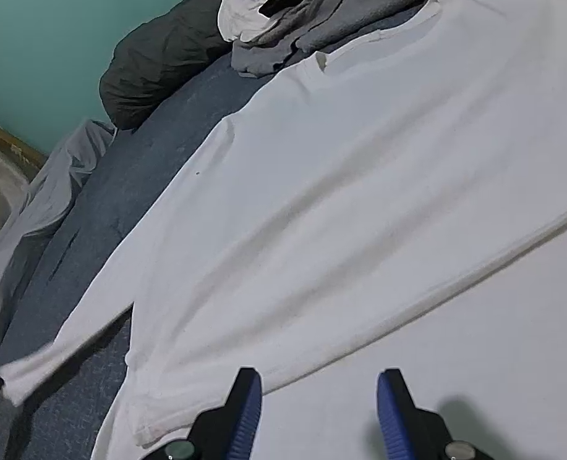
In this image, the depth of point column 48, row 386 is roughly 42.6 centimeters.
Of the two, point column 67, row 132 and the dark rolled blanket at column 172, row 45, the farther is point column 67, row 132.
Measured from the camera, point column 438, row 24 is 32.1 centimeters away.
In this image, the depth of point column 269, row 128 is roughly 38.7 centimeters.
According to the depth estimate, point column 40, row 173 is 145.9 centimeters from the camera.
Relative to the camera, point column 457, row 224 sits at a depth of 17.3 centimeters.
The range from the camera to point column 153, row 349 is 28.3 centimeters.
